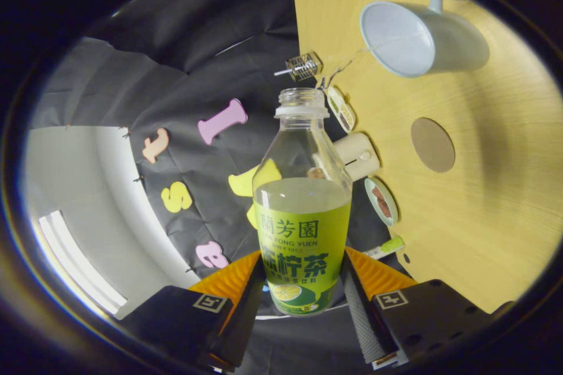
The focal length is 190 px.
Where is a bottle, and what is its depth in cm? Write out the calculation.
Location: (301, 182)
Edge pixels: (254, 202), (350, 202)
Span in pixels = 350 - 254 = 96 px
Physical span ~ 4.9 cm
Distance = focal length * physical span / span in pixels = 190 * 4.9 / 96 = 9.7 cm
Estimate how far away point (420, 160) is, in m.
0.355
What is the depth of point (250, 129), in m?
0.808
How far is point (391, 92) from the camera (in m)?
0.318
